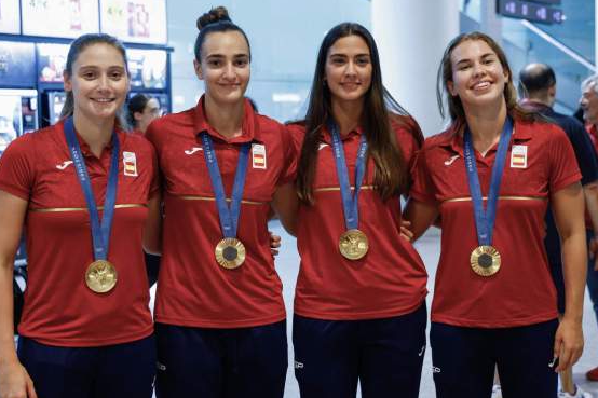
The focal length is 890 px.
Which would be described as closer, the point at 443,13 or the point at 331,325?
the point at 331,325

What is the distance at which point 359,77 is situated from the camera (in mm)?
3077

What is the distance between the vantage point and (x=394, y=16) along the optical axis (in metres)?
10.4

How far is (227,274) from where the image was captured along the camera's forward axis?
2.83 m

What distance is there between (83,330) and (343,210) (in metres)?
0.95

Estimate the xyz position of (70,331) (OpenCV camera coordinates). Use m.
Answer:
(-0.66, 0.39, 2.58)

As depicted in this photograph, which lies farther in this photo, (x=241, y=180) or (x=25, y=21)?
(x=25, y=21)

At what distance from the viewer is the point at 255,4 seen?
13.7 m

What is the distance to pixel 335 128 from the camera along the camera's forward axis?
3137 millimetres

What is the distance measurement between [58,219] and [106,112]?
1.16ft

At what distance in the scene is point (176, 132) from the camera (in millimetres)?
2959

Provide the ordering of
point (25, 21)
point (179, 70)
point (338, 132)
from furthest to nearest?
point (179, 70)
point (25, 21)
point (338, 132)

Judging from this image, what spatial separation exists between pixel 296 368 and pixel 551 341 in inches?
33.7

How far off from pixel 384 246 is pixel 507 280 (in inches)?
16.4

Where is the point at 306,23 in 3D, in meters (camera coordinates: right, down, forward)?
(0.11, -2.86, 14.51)

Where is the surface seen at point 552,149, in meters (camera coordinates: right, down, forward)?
(0.84, -0.16, 2.97)

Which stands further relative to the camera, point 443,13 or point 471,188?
point 443,13

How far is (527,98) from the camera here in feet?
16.2

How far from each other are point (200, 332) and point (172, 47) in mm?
9110

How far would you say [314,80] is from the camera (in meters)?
3.19

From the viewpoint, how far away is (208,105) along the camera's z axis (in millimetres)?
2987

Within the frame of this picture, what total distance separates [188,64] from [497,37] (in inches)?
167

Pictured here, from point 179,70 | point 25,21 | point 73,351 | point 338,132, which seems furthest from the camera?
point 179,70
